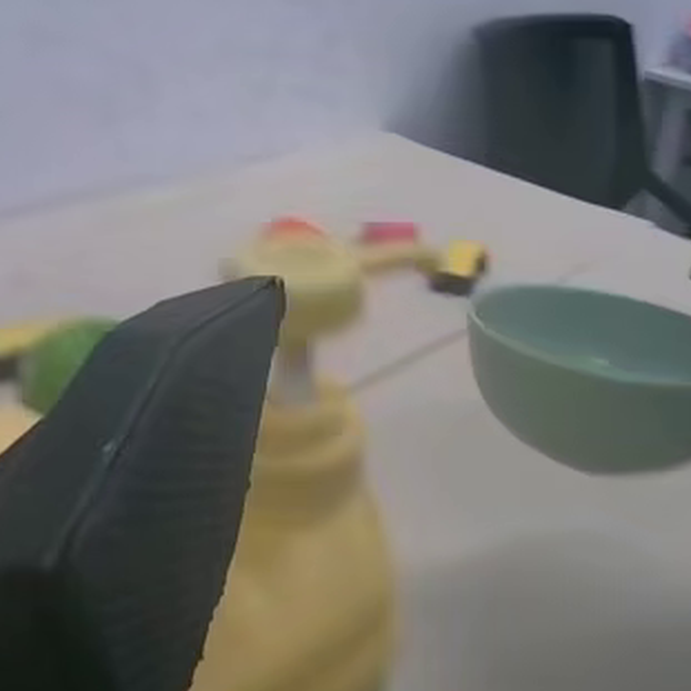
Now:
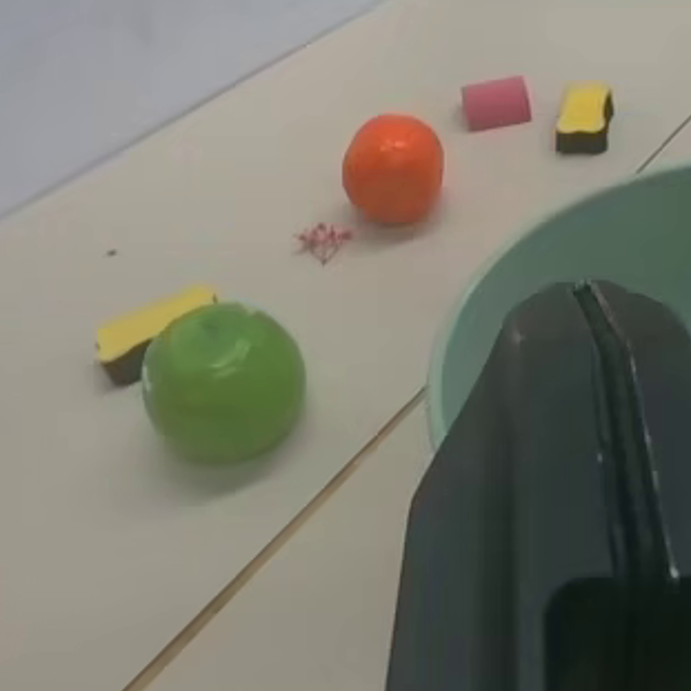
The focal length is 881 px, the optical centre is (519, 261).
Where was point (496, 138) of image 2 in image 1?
[384, 265]
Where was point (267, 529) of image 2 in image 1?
hidden
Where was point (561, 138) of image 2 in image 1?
[436, 276]
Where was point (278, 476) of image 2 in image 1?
hidden
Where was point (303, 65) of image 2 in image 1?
[236, 178]
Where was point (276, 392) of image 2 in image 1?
hidden
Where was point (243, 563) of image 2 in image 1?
hidden
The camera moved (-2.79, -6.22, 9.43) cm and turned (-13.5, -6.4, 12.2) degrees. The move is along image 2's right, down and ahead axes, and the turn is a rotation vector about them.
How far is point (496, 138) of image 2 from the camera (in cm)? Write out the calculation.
Same point in image 1: (384, 265)
Lens distortion: small
With the camera's turn undone = (384, 265) rotated by (13.5, 6.4, -12.2) degrees = (463, 75)
Shift in y = 75 - 138 = -63 px
Pixels from centre = 75 - 261 = -186 px
Depth = (focal length · move down - pixels from centre · move ahead) / shift = (881 · (-6.22) - (-186) · 9.43) / (-63) = (-5479.82 - (-1753.98)) / (-63) = -3725.84 / (-63) = 59.1 cm
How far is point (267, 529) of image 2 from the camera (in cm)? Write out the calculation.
Same point in image 1: hidden, so can't triangulate
Depth ≈ 35.1 cm
